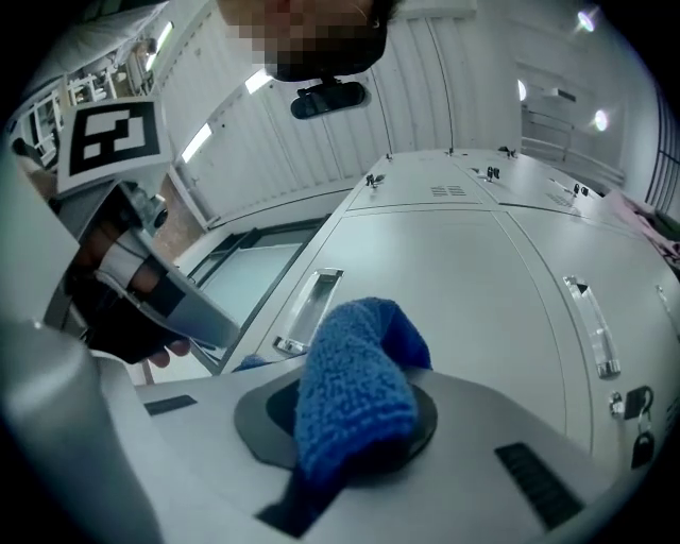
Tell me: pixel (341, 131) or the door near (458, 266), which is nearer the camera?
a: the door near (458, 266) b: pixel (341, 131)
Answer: a
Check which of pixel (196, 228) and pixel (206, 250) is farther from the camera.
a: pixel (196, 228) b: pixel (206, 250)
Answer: a
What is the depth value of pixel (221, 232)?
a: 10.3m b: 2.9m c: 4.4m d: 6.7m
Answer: b
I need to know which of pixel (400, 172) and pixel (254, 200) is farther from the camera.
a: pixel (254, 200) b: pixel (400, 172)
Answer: a
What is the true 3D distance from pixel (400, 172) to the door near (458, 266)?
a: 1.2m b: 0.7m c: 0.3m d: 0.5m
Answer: d
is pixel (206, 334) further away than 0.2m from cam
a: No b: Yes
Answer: a
